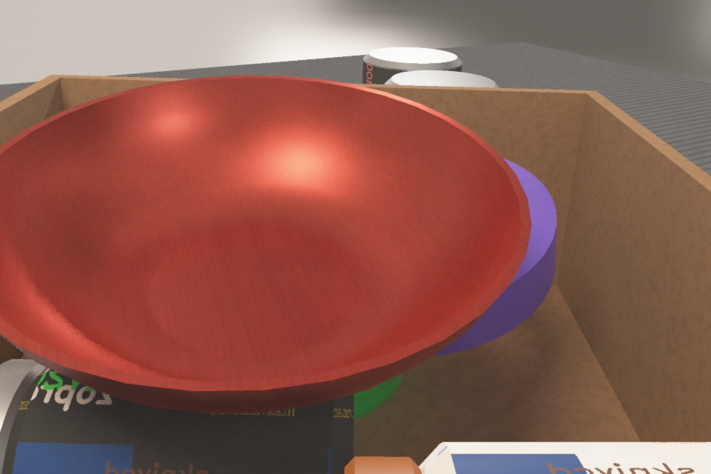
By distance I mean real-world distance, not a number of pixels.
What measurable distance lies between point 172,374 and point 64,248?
65 millimetres

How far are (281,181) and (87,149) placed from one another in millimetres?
74

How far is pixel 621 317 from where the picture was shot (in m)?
0.344

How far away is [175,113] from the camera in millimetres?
294

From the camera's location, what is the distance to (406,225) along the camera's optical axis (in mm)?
273

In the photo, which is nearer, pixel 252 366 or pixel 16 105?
pixel 252 366

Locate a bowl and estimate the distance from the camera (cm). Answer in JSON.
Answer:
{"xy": [250, 241], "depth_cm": 27.6}

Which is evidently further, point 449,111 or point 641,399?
point 449,111

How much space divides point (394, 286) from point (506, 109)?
0.617 feet

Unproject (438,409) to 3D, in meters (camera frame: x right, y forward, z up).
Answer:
(0.037, 0.334, -0.077)

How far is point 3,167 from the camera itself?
0.790ft

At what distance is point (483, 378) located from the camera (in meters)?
0.357

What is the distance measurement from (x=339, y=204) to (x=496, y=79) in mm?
4820

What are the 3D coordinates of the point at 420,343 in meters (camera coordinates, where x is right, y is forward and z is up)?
(0.015, 0.176, -0.025)

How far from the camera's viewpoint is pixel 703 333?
0.868 ft

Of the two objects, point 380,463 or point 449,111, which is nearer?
point 380,463

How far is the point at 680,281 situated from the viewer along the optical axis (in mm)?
284

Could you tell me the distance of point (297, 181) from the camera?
0.298m
